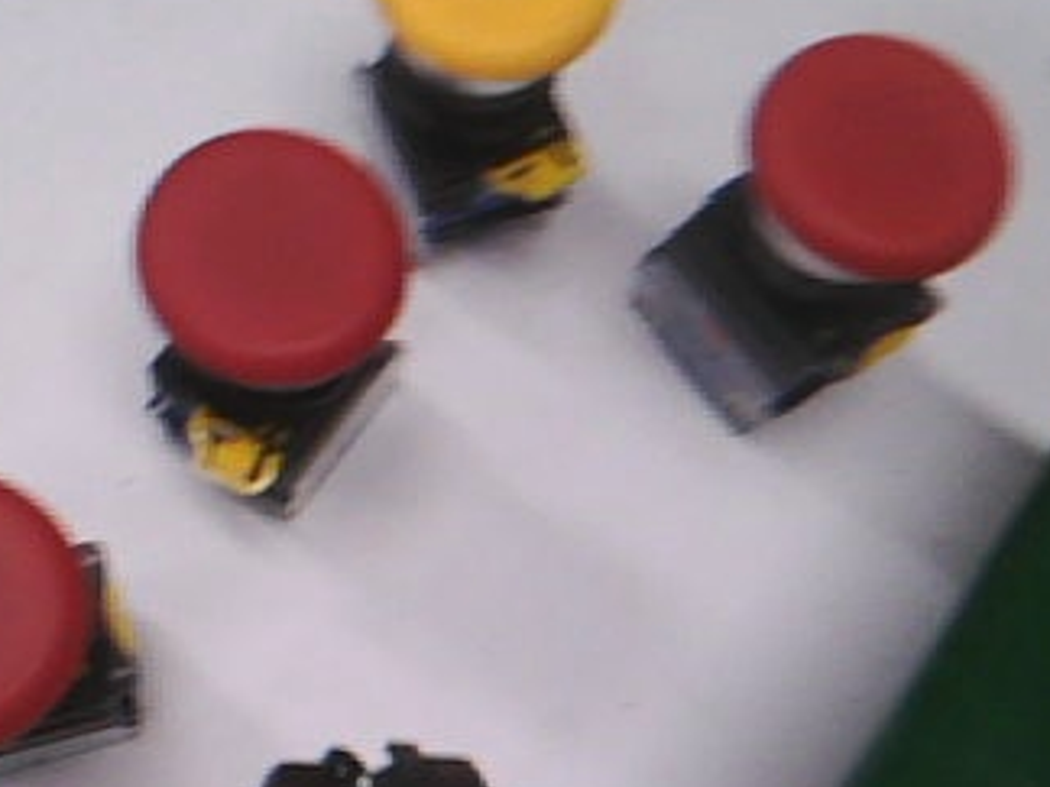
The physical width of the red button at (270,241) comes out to 0.037 m.
